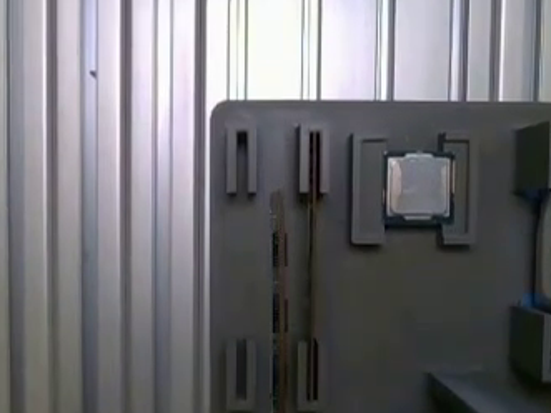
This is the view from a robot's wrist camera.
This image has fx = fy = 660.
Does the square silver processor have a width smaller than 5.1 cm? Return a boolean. True
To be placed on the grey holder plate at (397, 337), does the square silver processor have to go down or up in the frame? down
